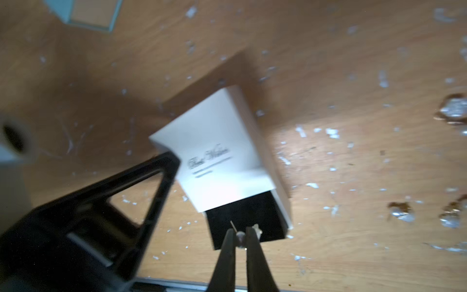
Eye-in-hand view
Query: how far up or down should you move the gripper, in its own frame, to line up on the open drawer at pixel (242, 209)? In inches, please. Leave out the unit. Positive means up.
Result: -0.8
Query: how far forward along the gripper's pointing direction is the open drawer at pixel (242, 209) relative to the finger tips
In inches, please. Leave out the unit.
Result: 1.6
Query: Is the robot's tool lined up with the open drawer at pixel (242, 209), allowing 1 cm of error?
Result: no
